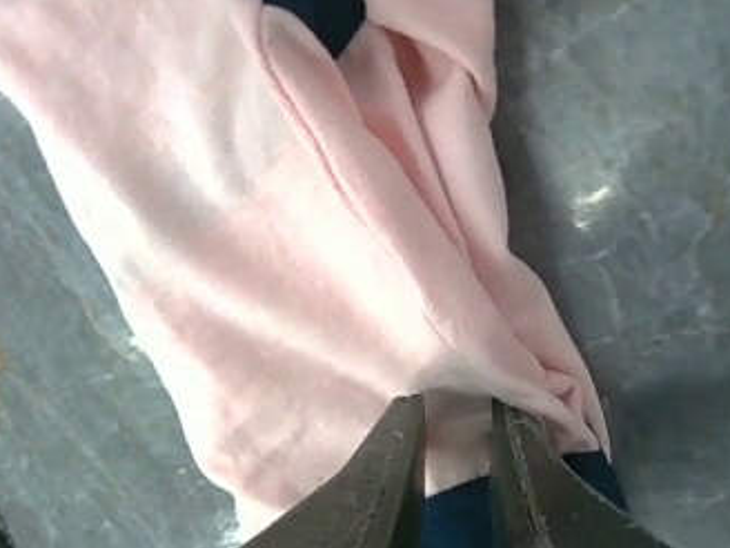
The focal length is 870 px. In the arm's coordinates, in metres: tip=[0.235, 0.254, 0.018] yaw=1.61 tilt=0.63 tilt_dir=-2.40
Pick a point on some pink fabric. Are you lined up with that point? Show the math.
Pink fabric: at (288, 210)
Going straight down, the gripper lands at: (458, 422)
Offset right in the image ≈ -0.028 m
Offset up in the image ≈ 0.036 m
Image right, in the arm's axes = (cos(yaw), sin(yaw)) = (cos(1.61), sin(1.61)) = (-0.039, 0.999)
Image up, in the arm's axes = (-sin(yaw), cos(yaw)) = (-0.999, -0.039)
Move = offset right * image right + offset up * image up = -0.028 * (-0.039, 0.999) + 0.036 * (-0.999, -0.039) = (-0.035, -0.029) m
Goal = tip + move = (0.235, 0.254) + (-0.035, -0.029) = (0.200, 0.225) m
Length of the move = sqrt((-0.035)^2 + (-0.029)^2) = 0.045 m
Lined up (within 0.02 m)? 0.045 >= 0.02, so no
